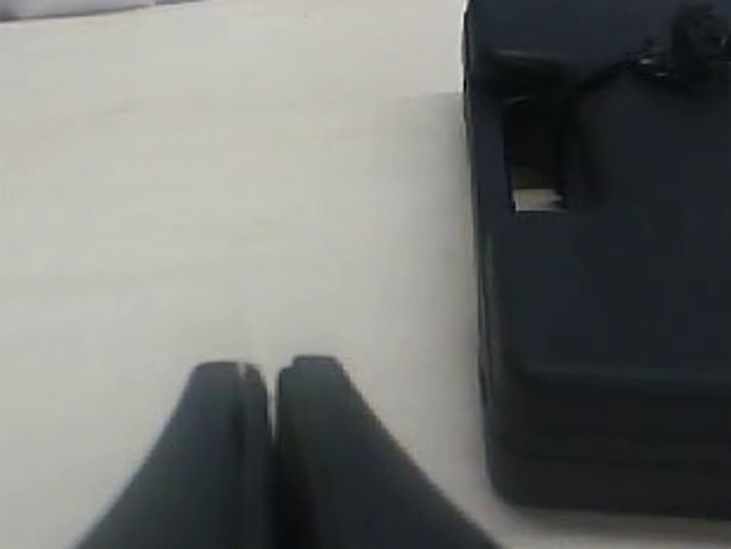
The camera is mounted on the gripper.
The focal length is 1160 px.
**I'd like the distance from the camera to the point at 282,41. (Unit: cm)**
~62.2 cm

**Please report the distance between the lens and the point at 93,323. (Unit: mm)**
~432 mm

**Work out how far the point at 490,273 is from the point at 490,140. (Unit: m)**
~0.100 m

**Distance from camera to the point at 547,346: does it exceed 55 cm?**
no

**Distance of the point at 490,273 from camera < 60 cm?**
yes

